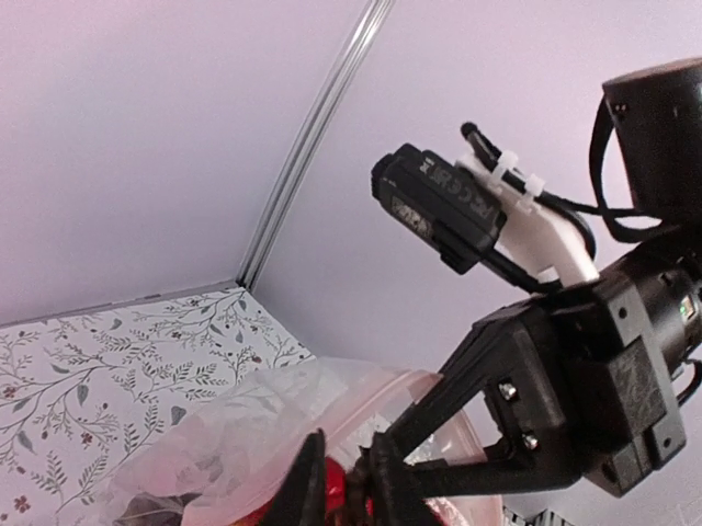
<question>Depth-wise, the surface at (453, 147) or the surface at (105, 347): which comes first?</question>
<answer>surface at (105, 347)</answer>
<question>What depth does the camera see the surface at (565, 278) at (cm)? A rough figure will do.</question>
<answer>12</answer>
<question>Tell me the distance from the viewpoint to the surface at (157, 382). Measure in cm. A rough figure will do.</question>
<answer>41</answer>
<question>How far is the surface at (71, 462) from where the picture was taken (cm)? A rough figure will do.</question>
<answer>26</answer>
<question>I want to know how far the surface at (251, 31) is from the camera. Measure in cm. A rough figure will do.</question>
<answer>43</answer>
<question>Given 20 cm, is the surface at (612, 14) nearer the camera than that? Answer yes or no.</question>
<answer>No</answer>
